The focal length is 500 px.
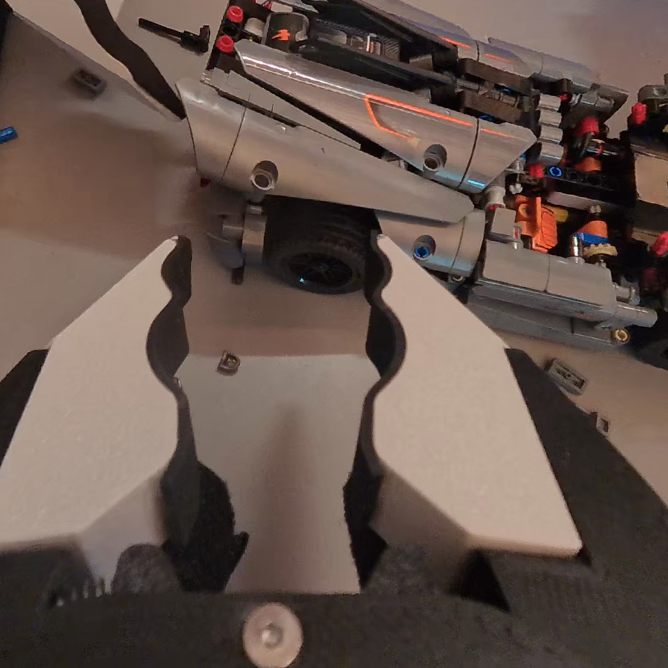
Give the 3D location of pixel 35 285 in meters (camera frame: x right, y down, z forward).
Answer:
(-0.125, -0.020, 0.195)

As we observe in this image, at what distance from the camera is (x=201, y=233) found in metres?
0.220

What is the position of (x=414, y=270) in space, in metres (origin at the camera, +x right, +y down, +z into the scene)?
(0.017, -0.015, 0.117)

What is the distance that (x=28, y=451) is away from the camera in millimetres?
69

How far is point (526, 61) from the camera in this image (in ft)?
0.656

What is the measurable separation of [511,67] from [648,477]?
0.172 m

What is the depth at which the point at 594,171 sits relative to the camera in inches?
8.71

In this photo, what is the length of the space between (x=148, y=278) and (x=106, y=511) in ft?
0.185

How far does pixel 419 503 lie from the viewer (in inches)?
2.79

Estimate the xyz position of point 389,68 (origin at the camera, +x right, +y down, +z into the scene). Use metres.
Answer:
(0.018, -0.092, 0.168)

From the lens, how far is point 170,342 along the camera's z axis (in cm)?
9.9

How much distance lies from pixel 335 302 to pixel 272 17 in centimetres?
11.4

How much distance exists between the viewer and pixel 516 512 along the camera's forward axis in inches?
2.79

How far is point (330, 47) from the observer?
0.162 meters

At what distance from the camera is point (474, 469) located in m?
0.075
